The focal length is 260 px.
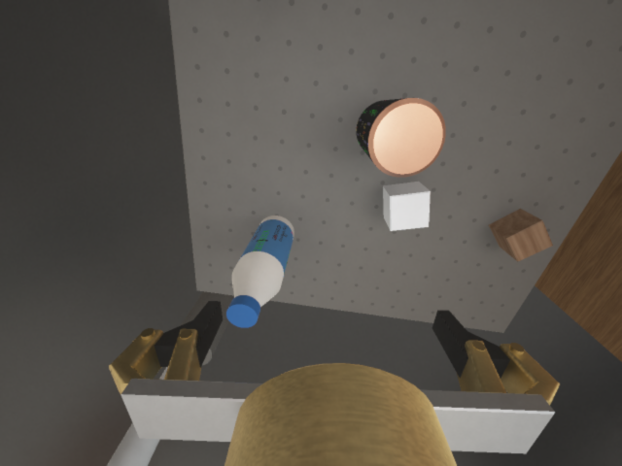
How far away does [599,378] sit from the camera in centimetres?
146.0

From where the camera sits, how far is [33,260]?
1331mm

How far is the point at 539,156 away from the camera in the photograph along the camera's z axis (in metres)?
0.334

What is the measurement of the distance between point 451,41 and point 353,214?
230mm

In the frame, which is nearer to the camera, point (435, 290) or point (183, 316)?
point (435, 290)

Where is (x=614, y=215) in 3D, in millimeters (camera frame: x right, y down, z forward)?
(592, -35, 501)

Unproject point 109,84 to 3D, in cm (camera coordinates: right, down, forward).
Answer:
(-73.8, -54.3, 94.1)

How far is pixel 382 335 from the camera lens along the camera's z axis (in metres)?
1.415

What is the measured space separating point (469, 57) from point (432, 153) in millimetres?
164

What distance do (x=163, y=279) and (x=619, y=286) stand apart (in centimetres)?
159.3

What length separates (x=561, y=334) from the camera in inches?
52.54

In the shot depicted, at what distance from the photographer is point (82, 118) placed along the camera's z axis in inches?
39.39

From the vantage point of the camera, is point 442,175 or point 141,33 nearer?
point 442,175

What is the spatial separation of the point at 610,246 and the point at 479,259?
0.331 metres

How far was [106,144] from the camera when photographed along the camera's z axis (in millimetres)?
1039

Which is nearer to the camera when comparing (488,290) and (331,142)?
(331,142)

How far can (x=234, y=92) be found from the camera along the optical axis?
0.323 m
